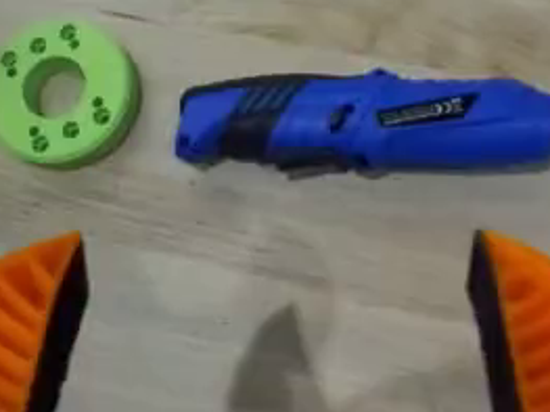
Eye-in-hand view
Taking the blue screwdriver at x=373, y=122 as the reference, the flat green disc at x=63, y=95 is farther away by 0.065 m.
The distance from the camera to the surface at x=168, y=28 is 0.460 m.
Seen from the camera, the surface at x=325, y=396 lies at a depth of 0.403 m.
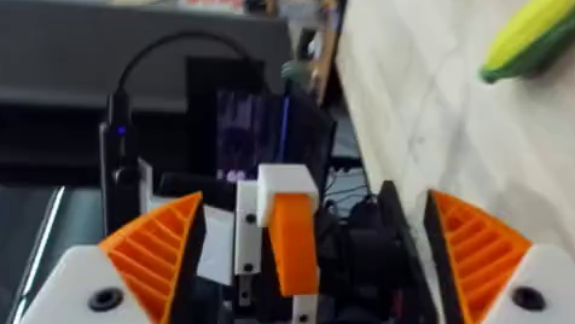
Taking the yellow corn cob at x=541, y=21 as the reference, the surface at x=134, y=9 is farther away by 2.798 m.
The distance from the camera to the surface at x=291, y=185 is 0.269 m.
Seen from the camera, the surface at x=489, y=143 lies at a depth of 0.345 m.
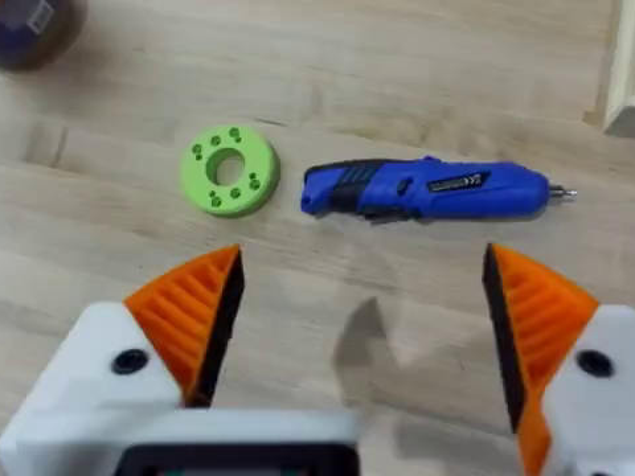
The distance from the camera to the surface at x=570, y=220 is 0.397 m.
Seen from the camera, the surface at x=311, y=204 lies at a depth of 0.414 m.
